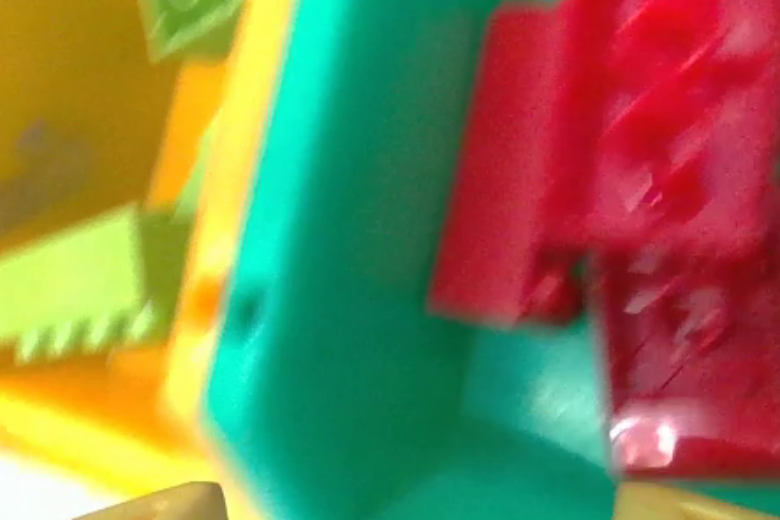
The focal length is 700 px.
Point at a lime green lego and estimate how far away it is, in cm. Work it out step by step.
Position in the image: (92, 288)
Endpoints: (81, 225), (102, 348)
Span in pixels = √((102 - 81)² + (348 - 225)²) = 125 px
Physical span ≈ 2.6 cm
Distance from the camera = focal length × physical span / span in pixels = 700 × 2.6 / 125 = 14.6 cm
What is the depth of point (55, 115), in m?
0.193
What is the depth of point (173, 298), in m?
0.133
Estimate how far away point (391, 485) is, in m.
0.134
